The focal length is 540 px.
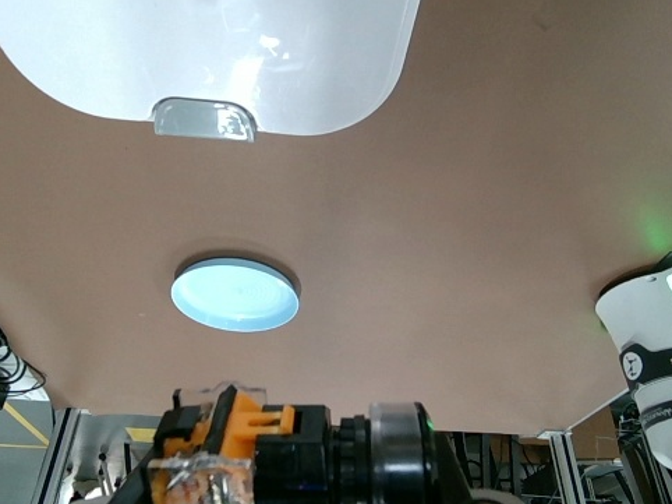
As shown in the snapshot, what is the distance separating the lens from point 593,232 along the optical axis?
0.67 meters

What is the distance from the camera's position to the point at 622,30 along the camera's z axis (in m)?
0.45

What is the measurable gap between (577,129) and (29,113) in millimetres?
546

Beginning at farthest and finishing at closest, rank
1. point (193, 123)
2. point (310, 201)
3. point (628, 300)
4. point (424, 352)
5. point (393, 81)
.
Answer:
point (424, 352), point (628, 300), point (310, 201), point (193, 123), point (393, 81)

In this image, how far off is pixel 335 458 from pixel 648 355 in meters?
0.70

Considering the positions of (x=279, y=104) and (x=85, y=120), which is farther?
(x=85, y=120)

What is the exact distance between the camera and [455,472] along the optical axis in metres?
0.13

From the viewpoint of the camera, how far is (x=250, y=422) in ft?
0.44

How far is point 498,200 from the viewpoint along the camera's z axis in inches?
24.65

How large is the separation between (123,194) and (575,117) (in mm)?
496

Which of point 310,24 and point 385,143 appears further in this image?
point 385,143

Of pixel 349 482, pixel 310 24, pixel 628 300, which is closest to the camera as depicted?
pixel 349 482

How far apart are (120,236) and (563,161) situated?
53.7 cm

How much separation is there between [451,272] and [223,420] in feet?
2.12

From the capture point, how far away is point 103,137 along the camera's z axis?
55.5 centimetres

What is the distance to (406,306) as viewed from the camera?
0.82 meters

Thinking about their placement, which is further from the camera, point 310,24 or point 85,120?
point 85,120

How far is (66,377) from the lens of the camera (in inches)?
42.04

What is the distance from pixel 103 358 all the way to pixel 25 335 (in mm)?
137

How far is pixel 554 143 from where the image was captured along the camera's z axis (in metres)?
0.55

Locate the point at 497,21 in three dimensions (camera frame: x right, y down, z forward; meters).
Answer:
(0.134, -0.192, 0.450)

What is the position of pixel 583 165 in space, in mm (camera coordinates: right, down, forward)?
(266, -93, 579)

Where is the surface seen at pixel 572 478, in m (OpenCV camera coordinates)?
(0.597, 0.570, 1.346)
